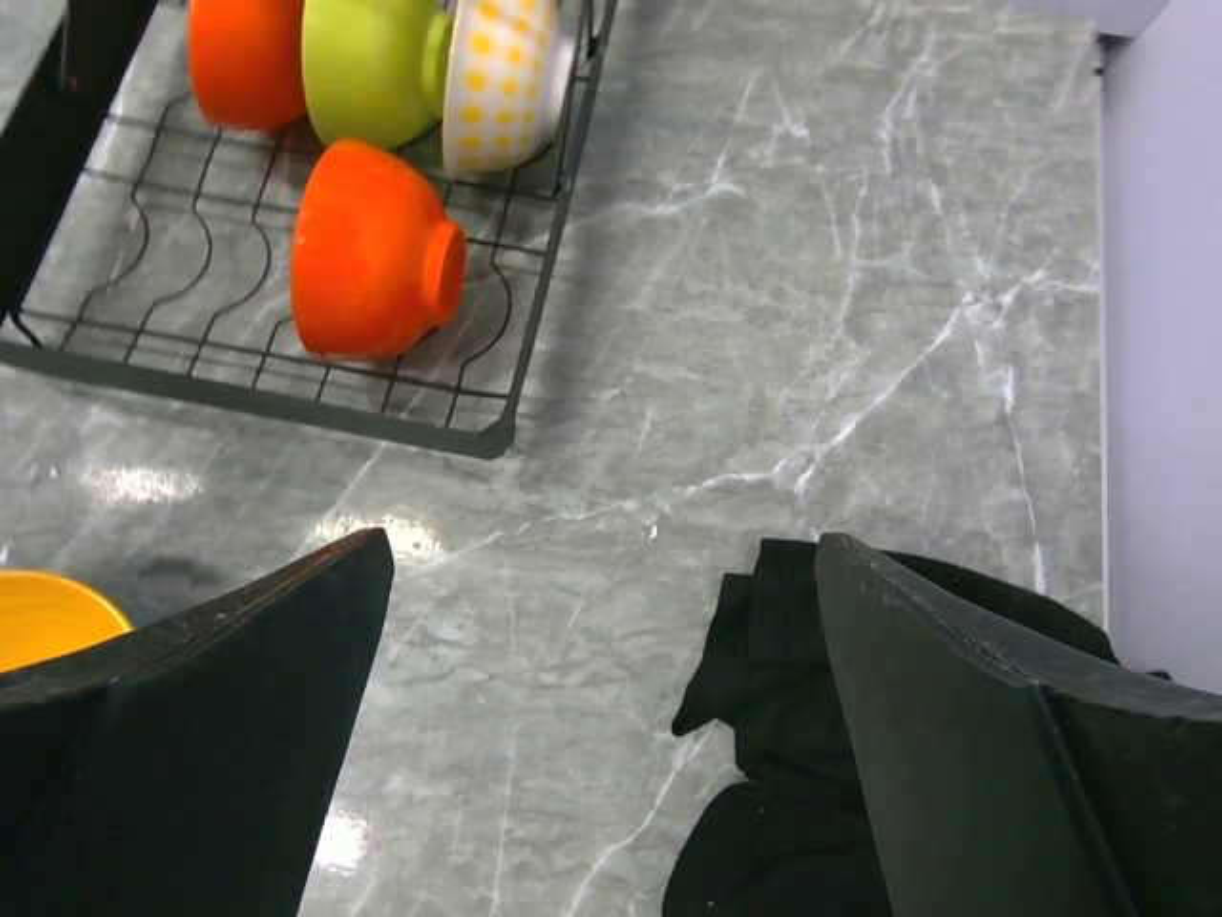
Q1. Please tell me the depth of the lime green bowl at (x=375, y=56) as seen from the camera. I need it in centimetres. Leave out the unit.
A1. 37.8

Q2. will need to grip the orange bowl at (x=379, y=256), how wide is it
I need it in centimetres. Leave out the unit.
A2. 8.0

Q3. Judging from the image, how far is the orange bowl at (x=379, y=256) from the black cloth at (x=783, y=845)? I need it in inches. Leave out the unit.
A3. 13.5

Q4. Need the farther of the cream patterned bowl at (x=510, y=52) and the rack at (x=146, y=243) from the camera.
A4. rack

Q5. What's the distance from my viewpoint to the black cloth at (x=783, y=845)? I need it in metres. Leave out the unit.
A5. 0.370

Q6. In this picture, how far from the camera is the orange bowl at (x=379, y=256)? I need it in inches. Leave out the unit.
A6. 13.4

